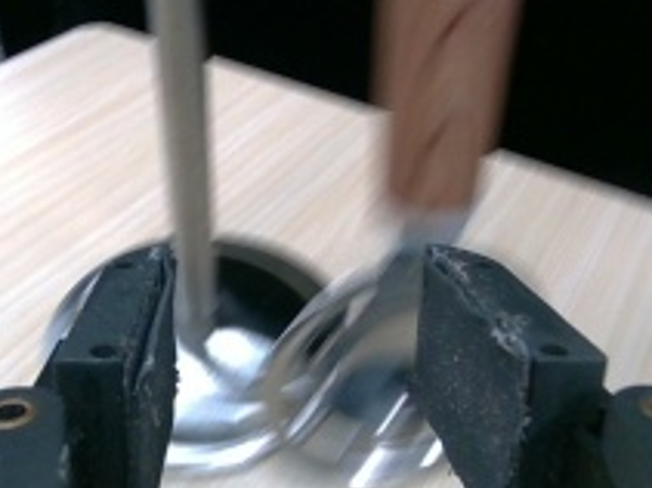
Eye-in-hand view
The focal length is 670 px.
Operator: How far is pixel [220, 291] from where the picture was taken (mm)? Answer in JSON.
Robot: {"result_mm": 332}
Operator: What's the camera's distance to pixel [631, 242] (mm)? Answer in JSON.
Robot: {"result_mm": 413}
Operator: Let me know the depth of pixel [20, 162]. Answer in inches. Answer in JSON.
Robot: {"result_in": 16.0}
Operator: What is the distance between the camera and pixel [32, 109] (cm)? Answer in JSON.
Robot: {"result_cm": 45.5}
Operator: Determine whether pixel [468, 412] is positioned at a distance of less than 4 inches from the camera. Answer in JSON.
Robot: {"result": true}
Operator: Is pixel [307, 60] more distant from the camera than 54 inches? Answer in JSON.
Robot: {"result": false}
